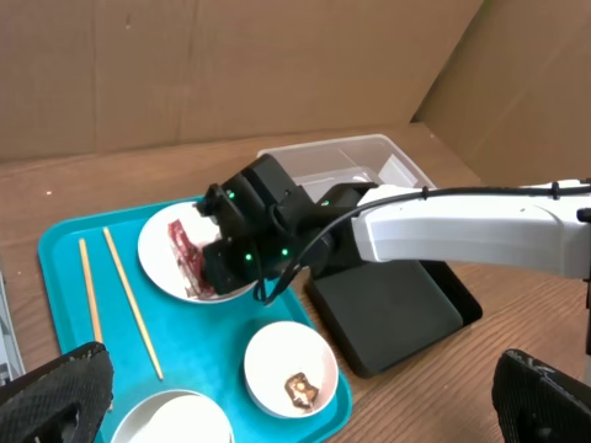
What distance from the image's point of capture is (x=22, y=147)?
0.618 metres

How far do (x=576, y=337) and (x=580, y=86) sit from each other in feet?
1.677

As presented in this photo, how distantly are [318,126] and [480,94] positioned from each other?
0.423 meters

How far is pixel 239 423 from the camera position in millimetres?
472

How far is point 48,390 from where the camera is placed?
73mm

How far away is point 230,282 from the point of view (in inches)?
19.42

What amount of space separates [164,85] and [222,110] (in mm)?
126

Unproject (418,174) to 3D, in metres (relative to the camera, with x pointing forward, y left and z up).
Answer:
(0.772, -0.238, 0.092)

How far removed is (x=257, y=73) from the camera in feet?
2.401

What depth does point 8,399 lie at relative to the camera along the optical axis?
66 millimetres

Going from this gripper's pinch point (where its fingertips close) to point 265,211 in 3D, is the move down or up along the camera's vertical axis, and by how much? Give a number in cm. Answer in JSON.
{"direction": "up", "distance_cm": 4.5}

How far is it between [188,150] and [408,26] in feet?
1.709

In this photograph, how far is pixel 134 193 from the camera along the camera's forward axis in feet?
2.153

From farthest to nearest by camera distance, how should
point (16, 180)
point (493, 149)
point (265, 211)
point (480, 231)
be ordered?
point (493, 149) > point (16, 180) > point (265, 211) > point (480, 231)

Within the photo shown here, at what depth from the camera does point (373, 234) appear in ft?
1.212

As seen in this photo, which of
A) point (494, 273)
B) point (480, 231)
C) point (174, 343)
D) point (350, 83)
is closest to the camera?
point (480, 231)

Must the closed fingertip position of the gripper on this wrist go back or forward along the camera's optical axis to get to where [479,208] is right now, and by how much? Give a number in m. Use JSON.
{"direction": "forward", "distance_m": 0.221}

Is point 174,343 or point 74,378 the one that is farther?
point 174,343

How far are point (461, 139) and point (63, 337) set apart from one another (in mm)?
994

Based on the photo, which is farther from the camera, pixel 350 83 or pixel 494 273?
pixel 350 83

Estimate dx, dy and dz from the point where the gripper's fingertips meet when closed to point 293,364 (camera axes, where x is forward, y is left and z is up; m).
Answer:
(0.429, 0.003, -0.154)

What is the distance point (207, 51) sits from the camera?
649mm

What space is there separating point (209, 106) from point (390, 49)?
0.413m

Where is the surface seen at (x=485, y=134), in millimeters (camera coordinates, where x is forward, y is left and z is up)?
(1000, -483, 220)

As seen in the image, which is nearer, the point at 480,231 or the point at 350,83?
the point at 480,231

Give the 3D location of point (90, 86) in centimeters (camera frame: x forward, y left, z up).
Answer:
(59.9, 30.6, 20.1)

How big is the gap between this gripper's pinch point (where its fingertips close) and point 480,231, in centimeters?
26.6
